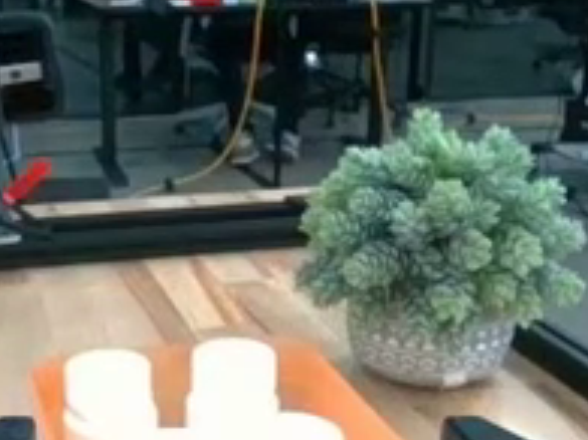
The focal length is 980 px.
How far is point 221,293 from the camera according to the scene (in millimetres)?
708

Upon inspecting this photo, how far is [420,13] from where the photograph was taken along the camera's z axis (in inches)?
173.19

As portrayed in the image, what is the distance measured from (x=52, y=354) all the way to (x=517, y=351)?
28.5cm

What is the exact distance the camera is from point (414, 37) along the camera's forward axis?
4.42 meters

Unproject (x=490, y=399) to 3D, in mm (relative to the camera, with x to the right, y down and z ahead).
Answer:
(106, 100, 553)

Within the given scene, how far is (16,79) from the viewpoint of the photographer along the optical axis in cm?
55.9

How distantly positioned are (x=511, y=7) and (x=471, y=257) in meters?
4.41

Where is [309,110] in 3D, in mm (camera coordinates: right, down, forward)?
(48, -470, 4362)

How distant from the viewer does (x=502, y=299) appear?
50.8 cm

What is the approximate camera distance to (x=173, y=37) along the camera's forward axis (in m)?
4.17

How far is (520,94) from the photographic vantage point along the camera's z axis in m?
4.85

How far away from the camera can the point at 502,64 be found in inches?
188.00

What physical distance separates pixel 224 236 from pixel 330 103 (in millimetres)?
3625

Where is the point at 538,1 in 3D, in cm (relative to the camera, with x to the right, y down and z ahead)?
(108.2, -97.8, 471.8)

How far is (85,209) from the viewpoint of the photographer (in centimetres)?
86.0
